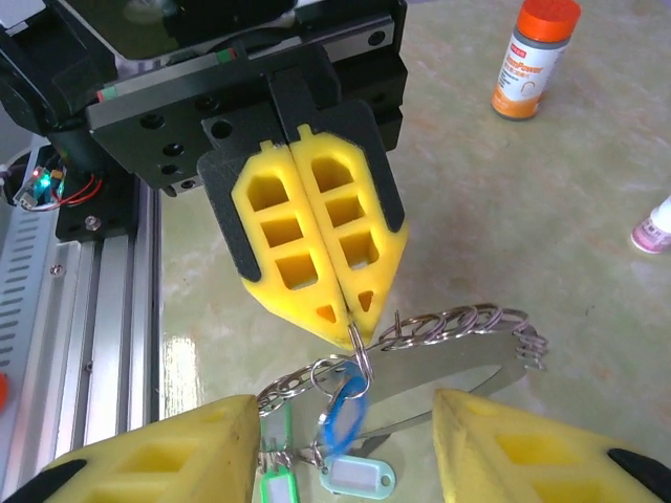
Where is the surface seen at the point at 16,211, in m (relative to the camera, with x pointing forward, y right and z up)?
(0.393, -0.313, 0.040)

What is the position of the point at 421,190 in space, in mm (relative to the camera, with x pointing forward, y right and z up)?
(395, 81, 60)

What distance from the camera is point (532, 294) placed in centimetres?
33.1

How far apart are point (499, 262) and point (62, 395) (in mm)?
359

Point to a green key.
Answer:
(275, 487)

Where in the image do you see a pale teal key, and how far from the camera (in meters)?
(356, 477), 0.262 meters

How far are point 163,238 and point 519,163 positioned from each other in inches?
13.95

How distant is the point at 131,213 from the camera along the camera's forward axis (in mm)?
376

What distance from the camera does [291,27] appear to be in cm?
13.0

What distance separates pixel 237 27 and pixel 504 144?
0.37m

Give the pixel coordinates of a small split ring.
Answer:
(356, 351)

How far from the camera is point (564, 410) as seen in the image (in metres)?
0.28

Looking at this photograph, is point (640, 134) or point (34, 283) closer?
point (34, 283)

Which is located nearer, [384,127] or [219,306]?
[384,127]

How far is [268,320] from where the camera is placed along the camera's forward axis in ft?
1.07

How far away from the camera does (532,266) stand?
1.136 feet

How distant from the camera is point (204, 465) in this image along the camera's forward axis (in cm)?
6.2

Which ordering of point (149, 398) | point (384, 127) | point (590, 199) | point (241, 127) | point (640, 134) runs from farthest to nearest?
1. point (640, 134)
2. point (590, 199)
3. point (149, 398)
4. point (384, 127)
5. point (241, 127)

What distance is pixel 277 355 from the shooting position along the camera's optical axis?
309mm

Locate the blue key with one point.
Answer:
(346,414)

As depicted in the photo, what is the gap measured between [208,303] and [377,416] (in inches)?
6.34
